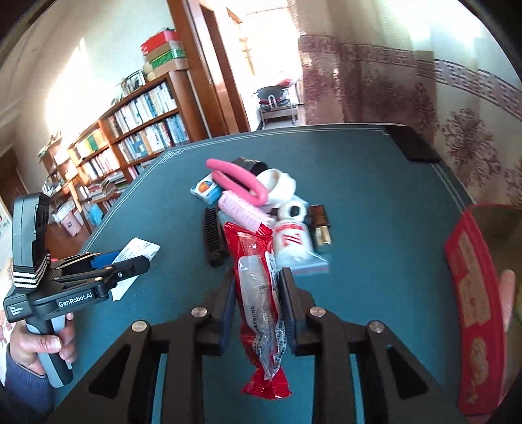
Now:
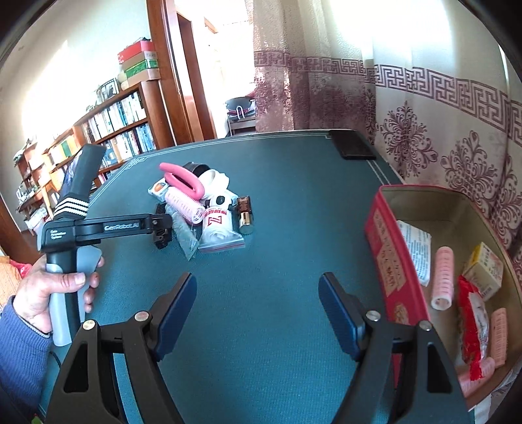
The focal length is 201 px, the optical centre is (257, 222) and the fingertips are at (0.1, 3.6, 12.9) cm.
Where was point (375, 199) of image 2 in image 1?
[463, 221]
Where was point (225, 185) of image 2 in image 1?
[292, 189]
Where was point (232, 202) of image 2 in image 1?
[306, 212]
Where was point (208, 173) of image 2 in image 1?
[267, 173]
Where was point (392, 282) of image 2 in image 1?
[474, 314]
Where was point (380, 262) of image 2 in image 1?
[463, 290]
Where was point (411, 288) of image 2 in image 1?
[494, 326]
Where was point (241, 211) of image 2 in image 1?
[317, 224]
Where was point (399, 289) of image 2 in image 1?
[481, 324]
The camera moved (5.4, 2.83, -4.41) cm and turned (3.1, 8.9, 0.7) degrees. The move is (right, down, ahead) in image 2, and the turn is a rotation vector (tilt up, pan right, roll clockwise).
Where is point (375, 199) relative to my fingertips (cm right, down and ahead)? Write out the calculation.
Same point in image 1: (463, 221)
Lens distortion: too large to triangulate
Depth by eye ≈ 19.0 cm
Right of the camera ≈ 12.9 cm
Down from the camera ≈ -2.5 cm
From the fingertips = (right, down, depth) − fingertips = (12.9, -2.5, 19.0) − (0.1, 3.6, 12.9) = (12.8, -6.1, 6.1) cm
Would closing now pinch that exact spot? no
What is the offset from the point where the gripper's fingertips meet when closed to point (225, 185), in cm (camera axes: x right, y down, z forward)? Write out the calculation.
Same point in image 1: (292, 189)
Lens distortion: small
With the camera's turn undone = (292, 189) rotated by (-3.1, -8.9, -0.7) degrees = (260, 200)
Disparity in x = 260 − 225 = 35 px
Pixels from centre = 260 − 257 = 3 px
Depth = (focal length × move right − pixels from centre × move ahead) / disparity = (201 × 5.4 − 3 × (-4.41)) / 35 = (1085.4 − (-13.23)) / 35 = 1098.63 / 35 = 31.4 cm
Right of the camera ≈ -5.1 cm
Down from the camera ≈ -6.0 cm
From the fingertips = (right, down, depth) − fingertips = (-5.1, -6.0, 31.4) − (0.1, 3.6, 12.9) = (-5.2, -9.6, 18.5) cm
Would closing now pinch that exact spot? no
